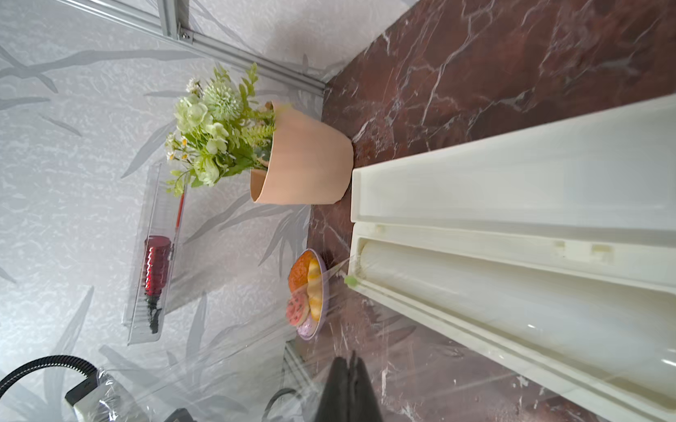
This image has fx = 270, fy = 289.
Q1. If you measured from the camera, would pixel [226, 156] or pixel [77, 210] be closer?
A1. pixel [226, 156]

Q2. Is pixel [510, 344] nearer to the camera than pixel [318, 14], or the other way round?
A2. pixel [510, 344]

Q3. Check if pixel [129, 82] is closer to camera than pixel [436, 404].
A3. No

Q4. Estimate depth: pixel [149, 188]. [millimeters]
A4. 666

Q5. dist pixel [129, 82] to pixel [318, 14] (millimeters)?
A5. 459

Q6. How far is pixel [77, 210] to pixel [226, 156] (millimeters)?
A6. 393

